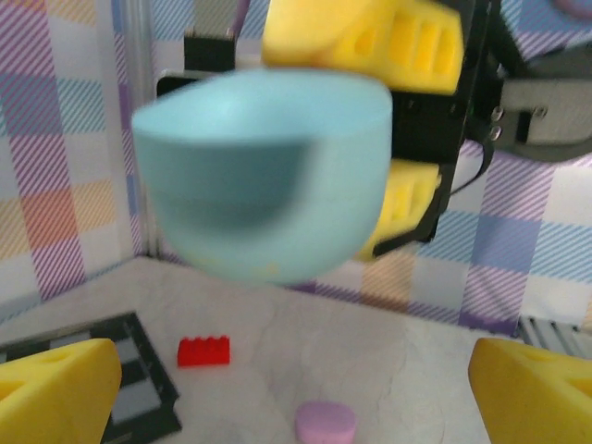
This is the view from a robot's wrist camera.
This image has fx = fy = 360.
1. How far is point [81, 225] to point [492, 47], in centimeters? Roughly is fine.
68 centimeters.
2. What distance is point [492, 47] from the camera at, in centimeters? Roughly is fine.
18 centimeters.
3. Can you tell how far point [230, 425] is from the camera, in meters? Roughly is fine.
0.36 meters.
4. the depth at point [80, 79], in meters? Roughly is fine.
0.61 meters.
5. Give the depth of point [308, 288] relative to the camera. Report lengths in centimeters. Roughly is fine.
72 centimeters.
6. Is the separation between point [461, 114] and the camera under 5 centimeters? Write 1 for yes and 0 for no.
0
